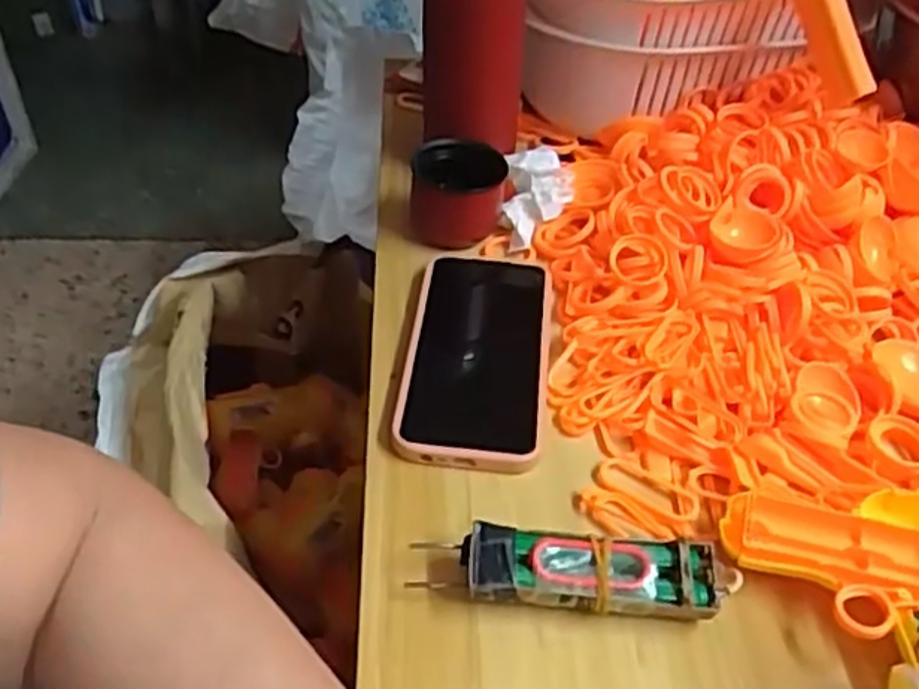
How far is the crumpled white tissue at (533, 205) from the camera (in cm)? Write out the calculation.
Edges: (527, 149), (527, 249)
True size: about 6.9 cm
Apparent size = 249 - 149 = 100 px
Focal length: about 880 px
Depth = focal length * true size / apparent size = 880 * 6.9 / 100 = 60.7 cm
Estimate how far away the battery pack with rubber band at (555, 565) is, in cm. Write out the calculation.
Edges: (411, 546), (741, 576)
True size: about 15.0 cm
Apparent size = sqrt((741 - 411)^2 + (576 - 546)^2) = 331 px
Depth = focal length * true size / apparent size = 880 * 15.0 / 331 = 39.9 cm
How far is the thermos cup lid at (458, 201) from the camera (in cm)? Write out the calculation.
Edges: (458, 139), (458, 249)
True size: about 7.4 cm
Apparent size = 249 - 139 = 110 px
Depth = focal length * true size / apparent size = 880 * 7.4 / 110 = 59.2 cm
